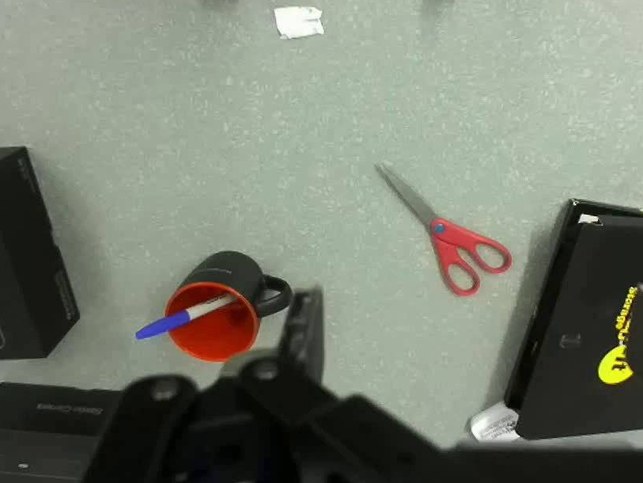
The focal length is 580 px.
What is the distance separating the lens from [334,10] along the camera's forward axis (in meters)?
0.508

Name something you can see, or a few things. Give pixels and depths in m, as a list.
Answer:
- black box (591, 312): 0.571 m
- mug (217, 338): 0.599 m
- pen (186, 317): 0.559 m
- table (360, 109): 0.543 m

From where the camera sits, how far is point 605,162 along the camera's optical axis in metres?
0.539

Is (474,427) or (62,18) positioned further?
(474,427)

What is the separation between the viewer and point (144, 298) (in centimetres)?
66.4

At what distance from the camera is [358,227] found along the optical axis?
0.597m

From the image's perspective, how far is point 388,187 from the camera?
57.4 cm

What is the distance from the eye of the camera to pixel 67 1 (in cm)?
53.1

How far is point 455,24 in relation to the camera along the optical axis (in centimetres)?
50.1

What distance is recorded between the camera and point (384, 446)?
3.43 inches

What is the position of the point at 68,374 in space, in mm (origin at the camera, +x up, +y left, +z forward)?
(-159, 303, 723)

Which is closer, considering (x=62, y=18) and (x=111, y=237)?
(x=62, y=18)

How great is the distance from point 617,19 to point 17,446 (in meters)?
0.745

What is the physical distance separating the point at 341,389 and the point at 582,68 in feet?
1.427

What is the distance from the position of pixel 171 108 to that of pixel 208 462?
495mm

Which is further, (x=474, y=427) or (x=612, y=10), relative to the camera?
(x=474, y=427)

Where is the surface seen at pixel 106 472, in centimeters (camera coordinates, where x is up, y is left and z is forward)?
(-3.5, 3.3, 9.1)
